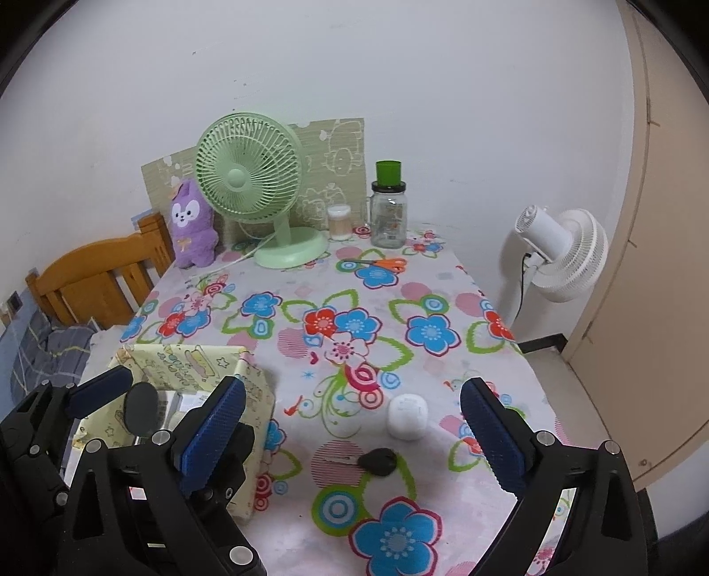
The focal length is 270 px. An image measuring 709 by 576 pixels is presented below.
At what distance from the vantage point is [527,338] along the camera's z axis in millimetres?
1106

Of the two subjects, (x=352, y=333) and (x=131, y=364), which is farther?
(x=352, y=333)

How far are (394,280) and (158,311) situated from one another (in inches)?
19.10

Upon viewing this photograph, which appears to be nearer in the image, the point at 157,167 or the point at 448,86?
the point at 448,86

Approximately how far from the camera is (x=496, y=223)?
718 mm

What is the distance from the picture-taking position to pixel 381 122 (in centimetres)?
53.5

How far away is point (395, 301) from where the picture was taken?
0.447 metres

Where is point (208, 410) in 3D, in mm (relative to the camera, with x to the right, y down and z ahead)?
(-51, 38, 82)

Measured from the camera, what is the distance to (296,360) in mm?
360

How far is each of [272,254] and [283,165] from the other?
21.7cm

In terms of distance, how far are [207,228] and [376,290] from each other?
430mm

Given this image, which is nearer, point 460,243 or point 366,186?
point 366,186

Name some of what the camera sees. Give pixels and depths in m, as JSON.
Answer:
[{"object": "small white case", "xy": [407, 417], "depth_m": 0.265}, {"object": "box", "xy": [253, 390], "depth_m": 0.248}]

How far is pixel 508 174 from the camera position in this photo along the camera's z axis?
0.621m

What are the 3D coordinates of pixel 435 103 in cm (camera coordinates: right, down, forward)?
(20.1, -48.0, 50.3)

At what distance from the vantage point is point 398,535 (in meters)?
0.181

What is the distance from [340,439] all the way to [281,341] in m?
0.174

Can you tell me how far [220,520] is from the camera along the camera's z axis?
0.062 meters
